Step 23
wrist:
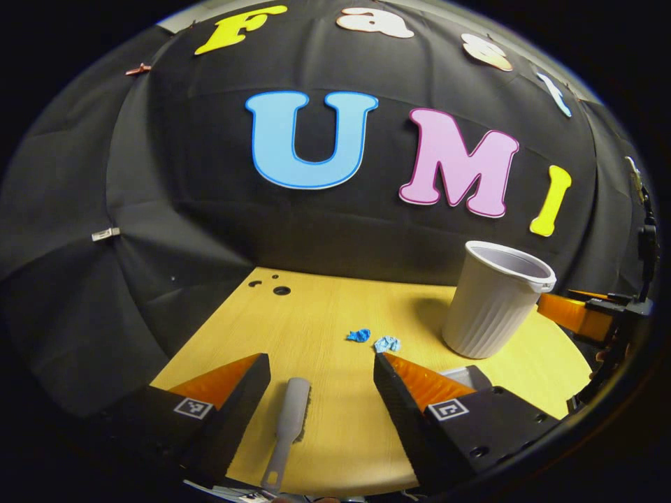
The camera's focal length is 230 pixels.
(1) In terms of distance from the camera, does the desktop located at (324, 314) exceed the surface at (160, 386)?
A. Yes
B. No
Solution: A
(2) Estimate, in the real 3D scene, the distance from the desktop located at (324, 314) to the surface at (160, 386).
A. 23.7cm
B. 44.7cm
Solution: B
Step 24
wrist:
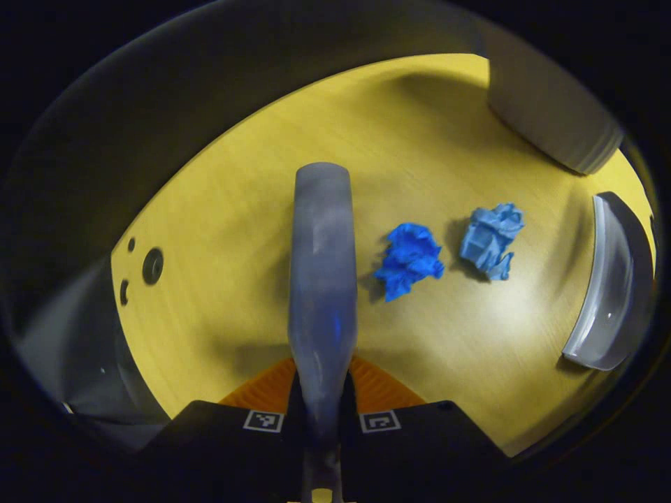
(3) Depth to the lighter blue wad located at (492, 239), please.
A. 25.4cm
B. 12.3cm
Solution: B
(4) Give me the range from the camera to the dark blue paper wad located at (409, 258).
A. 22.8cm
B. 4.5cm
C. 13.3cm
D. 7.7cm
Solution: C
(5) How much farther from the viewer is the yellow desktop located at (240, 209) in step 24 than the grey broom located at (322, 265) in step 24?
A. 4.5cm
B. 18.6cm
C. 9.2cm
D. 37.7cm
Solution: C
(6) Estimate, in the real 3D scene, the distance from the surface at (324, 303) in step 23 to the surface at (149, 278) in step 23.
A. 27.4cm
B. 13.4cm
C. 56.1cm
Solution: C
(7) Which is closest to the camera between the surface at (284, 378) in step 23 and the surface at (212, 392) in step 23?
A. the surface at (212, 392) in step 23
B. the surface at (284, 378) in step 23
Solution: A
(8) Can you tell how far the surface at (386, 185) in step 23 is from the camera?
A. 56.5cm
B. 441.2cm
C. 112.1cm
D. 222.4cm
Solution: A
